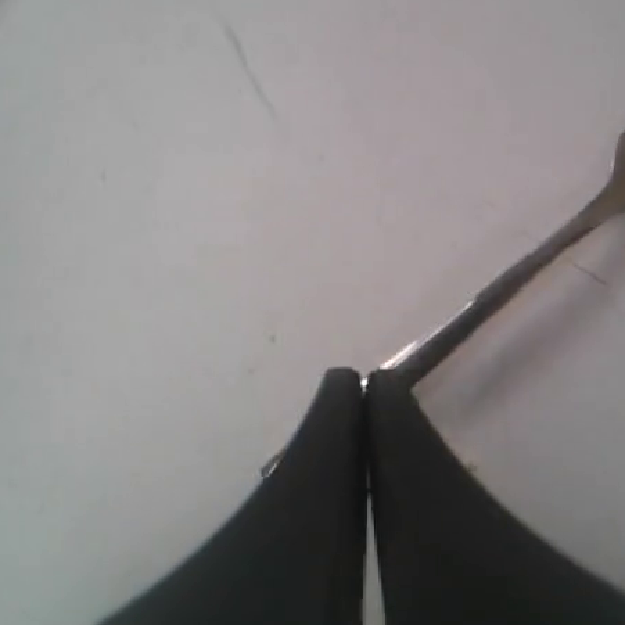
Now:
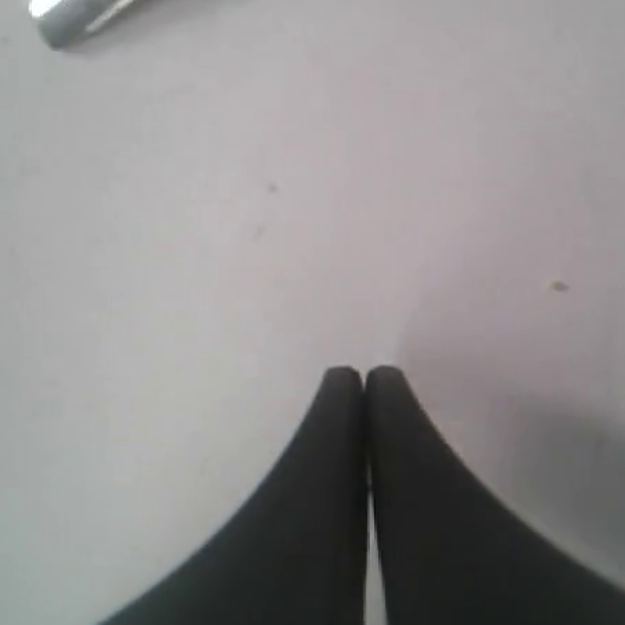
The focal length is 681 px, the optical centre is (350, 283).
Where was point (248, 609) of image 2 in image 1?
on the gripper
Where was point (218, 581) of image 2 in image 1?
on the gripper
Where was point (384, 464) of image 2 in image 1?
on the gripper
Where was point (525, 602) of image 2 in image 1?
on the gripper
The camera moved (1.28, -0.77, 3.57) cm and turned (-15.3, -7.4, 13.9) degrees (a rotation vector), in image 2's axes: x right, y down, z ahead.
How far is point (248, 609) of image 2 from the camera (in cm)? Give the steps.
Same point in image 1: it moves with the camera, so can't triangulate
Estimated depth ≈ 6.4 cm
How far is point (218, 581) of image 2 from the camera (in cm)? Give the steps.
Same point in image 1: it moves with the camera, so can't triangulate
Estimated depth ≈ 6.8 cm
